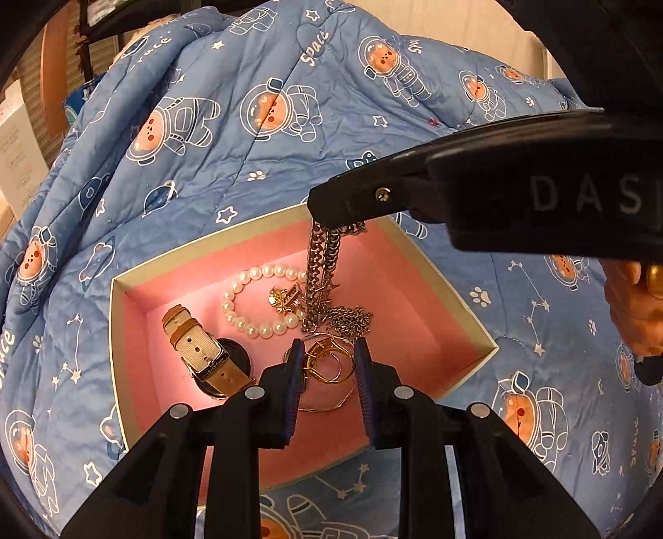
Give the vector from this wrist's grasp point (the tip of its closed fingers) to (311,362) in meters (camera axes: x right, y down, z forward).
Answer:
(-0.012, 0.018, 0.024)

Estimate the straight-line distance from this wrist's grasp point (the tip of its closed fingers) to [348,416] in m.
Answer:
0.050

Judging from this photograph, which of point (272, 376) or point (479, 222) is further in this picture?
point (272, 376)

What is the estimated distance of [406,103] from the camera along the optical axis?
317mm

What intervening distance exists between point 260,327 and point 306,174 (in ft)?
0.619

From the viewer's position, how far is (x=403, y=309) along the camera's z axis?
0.597ft

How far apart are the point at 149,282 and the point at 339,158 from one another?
258 millimetres

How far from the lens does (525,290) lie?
0.204 metres

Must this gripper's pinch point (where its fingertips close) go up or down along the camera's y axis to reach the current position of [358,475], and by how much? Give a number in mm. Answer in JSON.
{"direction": "down", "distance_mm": 77}

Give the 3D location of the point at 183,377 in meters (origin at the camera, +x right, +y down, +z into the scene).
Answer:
(-0.099, 0.066, 0.141)

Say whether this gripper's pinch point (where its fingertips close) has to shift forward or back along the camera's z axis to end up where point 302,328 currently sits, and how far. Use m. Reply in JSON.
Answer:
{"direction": "forward", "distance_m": 0.036}

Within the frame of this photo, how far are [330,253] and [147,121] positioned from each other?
0.270m

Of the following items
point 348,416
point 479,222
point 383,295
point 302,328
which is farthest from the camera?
point 383,295

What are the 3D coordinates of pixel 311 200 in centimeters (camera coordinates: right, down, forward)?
(-0.8, -3.2, 9.9)

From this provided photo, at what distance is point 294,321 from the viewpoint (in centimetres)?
16.9

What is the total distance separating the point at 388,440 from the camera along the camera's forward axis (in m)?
0.062

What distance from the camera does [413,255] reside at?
157 mm

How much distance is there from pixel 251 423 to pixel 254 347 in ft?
0.320

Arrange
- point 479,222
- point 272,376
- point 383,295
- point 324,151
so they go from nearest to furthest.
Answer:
point 479,222, point 272,376, point 383,295, point 324,151

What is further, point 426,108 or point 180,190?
point 426,108

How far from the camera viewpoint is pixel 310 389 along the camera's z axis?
146 millimetres

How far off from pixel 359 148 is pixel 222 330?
0.276 m

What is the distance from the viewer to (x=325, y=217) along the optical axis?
0.100 m

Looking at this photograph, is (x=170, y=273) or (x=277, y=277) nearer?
(x=170, y=273)

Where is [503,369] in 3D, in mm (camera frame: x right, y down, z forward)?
(136, 71, 158)

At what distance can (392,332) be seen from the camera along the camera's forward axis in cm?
17.2

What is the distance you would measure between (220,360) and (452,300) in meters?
0.128
